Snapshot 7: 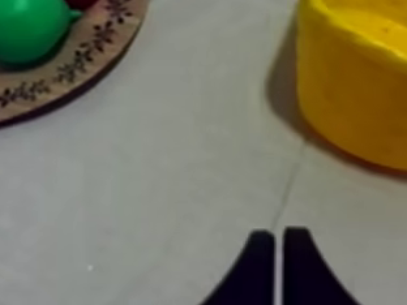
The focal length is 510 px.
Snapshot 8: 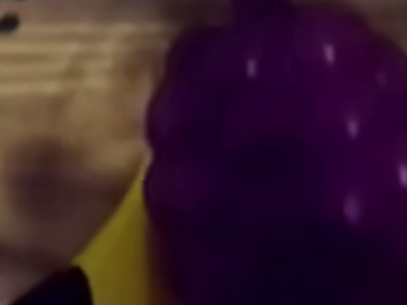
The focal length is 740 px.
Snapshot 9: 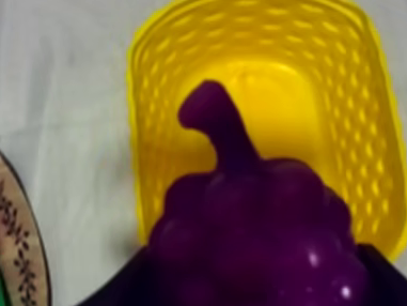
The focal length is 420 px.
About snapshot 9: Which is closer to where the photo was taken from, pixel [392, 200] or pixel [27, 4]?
Pixel [392, 200]
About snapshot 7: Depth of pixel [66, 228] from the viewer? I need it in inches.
Approximately 11.3 inches
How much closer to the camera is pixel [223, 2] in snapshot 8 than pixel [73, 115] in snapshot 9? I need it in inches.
7.5 inches
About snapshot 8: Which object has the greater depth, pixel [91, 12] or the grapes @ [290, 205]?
Pixel [91, 12]
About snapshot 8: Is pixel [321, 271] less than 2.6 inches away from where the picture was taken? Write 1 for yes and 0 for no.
0
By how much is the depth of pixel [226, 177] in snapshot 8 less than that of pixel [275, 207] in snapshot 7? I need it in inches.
6.8 inches
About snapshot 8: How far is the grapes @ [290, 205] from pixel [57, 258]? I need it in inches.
Approximately 3.4 inches
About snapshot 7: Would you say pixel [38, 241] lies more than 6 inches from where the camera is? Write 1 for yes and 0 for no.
1
